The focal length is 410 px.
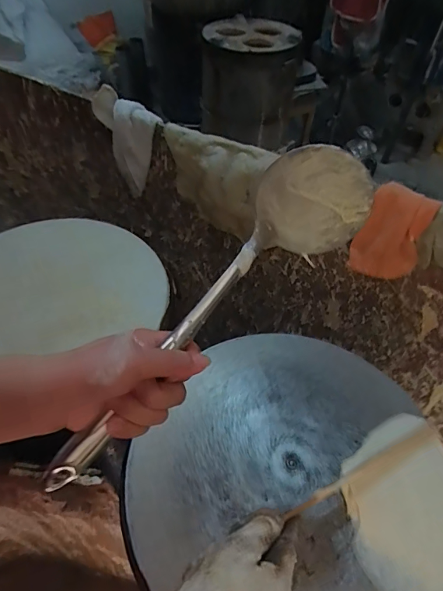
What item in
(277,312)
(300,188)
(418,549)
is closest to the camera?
(300,188)

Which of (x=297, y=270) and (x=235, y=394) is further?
(x=297, y=270)

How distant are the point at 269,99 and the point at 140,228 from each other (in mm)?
815

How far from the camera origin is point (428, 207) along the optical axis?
602 millimetres

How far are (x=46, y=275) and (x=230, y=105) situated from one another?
1.13 meters

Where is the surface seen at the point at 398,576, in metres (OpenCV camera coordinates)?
(0.183, 0.289, 0.421)

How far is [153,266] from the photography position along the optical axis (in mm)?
708

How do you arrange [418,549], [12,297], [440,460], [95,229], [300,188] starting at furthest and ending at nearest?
[95,229] → [12,297] → [440,460] → [418,549] → [300,188]

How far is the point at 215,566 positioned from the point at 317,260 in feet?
1.79

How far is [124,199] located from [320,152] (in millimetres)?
714

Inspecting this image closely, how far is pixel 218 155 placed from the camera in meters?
0.73

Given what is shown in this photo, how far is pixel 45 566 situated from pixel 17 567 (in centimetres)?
7.6

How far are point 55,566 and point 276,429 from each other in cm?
101.5

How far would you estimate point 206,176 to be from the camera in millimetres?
719

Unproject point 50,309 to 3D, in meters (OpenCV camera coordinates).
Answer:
(-0.286, 0.024, 0.684)

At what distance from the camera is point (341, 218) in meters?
0.36

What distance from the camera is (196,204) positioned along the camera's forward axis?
821 mm

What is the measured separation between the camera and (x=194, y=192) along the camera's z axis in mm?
798

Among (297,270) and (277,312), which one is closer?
(297,270)

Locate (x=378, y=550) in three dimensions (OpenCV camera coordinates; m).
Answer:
(0.167, 0.271, 0.436)

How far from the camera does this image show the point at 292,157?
1.065 ft

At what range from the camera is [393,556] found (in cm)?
43.2

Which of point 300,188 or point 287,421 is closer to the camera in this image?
point 300,188
